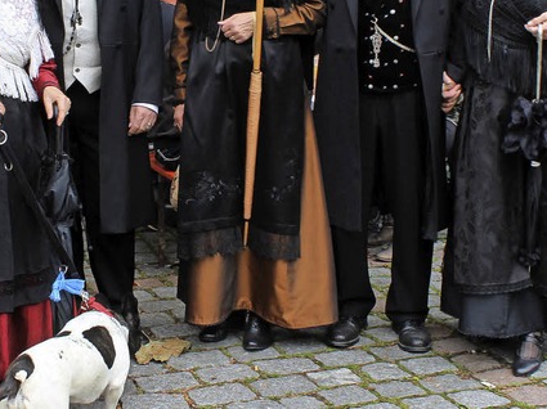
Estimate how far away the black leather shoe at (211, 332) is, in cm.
429.3
